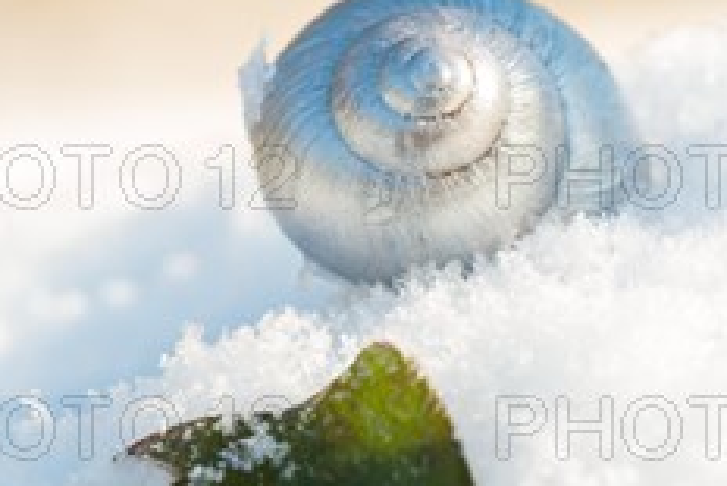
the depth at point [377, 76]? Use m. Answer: about 0.317 m
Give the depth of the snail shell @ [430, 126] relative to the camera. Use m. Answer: about 0.314 m
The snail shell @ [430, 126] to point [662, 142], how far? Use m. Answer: about 0.033 m
